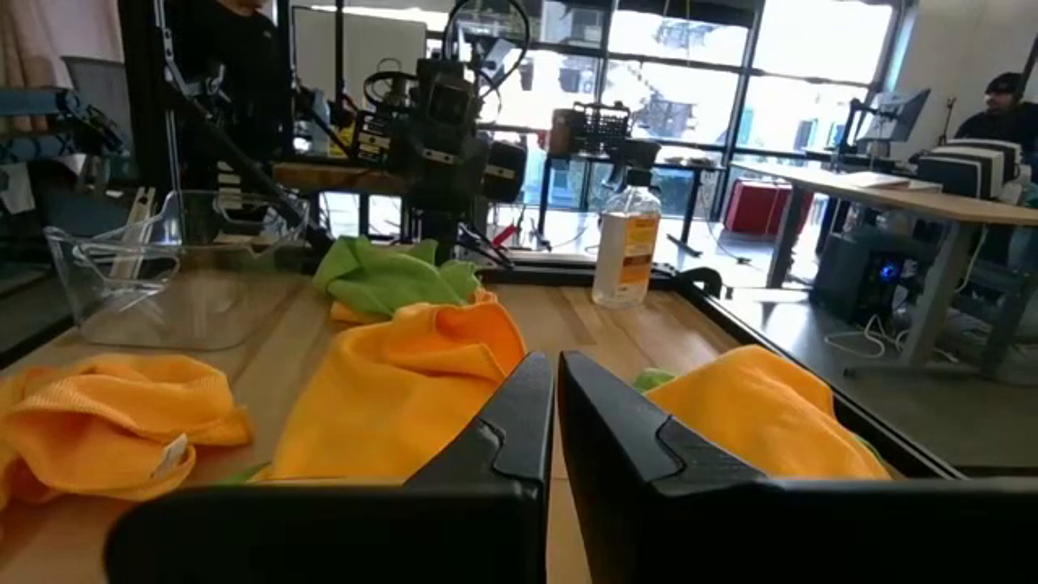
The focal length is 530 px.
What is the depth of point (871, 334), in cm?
356.5
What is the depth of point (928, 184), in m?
3.26
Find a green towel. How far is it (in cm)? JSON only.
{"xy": [377, 278], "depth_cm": 63.5}
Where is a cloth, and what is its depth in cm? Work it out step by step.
Pixel: (409, 375)
Edges: (311, 477), (471, 305)
Apparent span = √((471 - 311)² + (477 - 305)²) = 235 px
Physical span ≈ 16.7 cm
Distance = focal length × physical span / apparent span = 530 × 16.7 / 235 = 37.7 cm
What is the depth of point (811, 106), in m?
4.44
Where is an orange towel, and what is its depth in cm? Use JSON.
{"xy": [109, 416], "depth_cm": 32.2}
